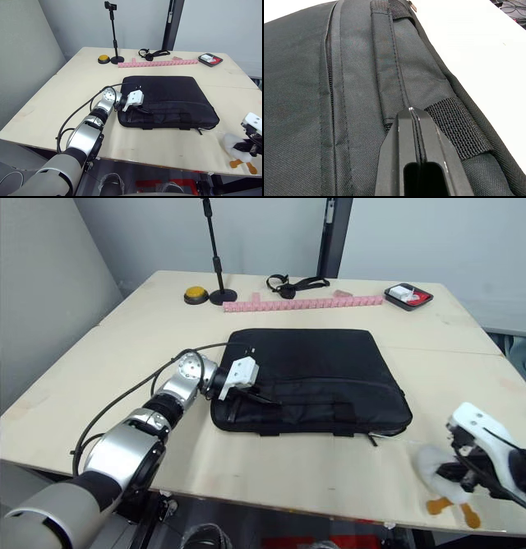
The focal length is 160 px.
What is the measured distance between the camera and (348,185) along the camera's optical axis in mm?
78

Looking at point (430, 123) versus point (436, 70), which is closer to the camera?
point (430, 123)

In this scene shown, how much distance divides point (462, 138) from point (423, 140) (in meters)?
0.037

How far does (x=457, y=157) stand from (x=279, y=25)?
23.5 centimetres

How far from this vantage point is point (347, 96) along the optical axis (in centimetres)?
10.8

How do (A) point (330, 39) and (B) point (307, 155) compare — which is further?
(A) point (330, 39)

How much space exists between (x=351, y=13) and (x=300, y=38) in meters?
0.056

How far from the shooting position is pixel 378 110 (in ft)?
0.344

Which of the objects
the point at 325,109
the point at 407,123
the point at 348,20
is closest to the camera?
the point at 407,123

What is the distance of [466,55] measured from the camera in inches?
6.71

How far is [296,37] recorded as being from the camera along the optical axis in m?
0.162

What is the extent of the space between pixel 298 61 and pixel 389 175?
129 mm

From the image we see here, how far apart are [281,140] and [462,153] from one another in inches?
4.19

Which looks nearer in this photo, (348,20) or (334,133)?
(334,133)

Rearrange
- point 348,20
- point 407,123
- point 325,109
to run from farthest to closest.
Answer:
point 348,20 > point 325,109 > point 407,123

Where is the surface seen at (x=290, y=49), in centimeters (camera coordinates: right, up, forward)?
(-9.9, 4.5, 15.1)

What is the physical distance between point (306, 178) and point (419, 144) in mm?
63

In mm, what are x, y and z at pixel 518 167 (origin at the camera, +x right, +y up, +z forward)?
(62, -36, 80)

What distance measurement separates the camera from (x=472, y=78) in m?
0.150

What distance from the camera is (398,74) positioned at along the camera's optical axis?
0.115m

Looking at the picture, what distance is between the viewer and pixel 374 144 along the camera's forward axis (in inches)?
3.58

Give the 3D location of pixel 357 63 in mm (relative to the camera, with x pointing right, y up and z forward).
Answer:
(-29, 26, 125)

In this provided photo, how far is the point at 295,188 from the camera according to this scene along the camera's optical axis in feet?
0.266
